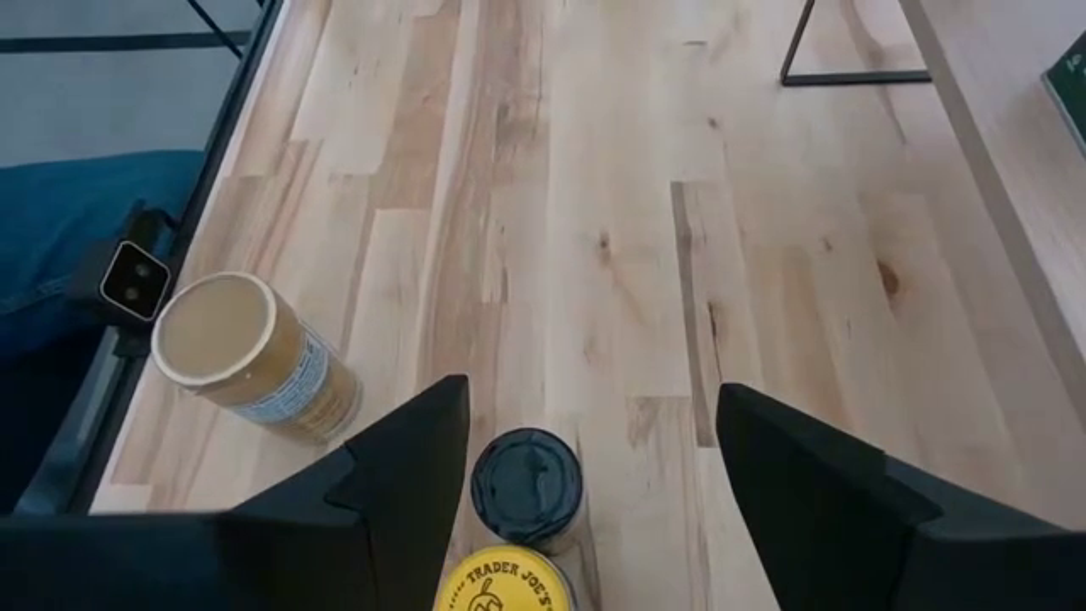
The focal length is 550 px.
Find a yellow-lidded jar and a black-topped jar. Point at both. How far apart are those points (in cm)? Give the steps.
Yellow-lidded jar: pixel (506, 579), depth ≈ 19.7 cm
Black-topped jar: pixel (526, 476), depth ≈ 21.7 cm
Offset in the image plane ≈ 3.2 cm
Depth offset = 21.7 - 19.7 = 2.0 cm
Total distance = √(offset in the image plane² + depth offset²) = √(3.2² + 2.0²) = 3.8 cm
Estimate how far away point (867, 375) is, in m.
0.332
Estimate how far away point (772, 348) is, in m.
0.345
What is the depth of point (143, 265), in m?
0.368
